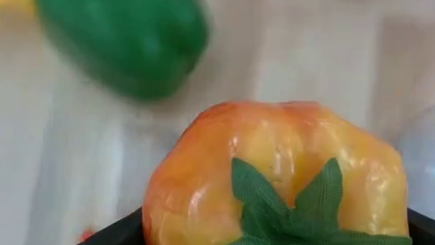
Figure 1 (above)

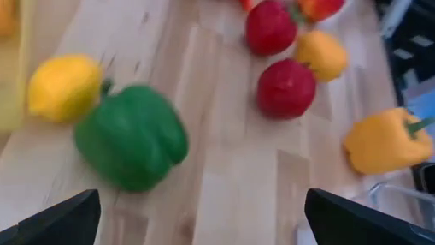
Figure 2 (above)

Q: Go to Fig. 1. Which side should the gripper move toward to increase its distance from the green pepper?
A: Right
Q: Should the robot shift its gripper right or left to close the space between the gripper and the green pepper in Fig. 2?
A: Left
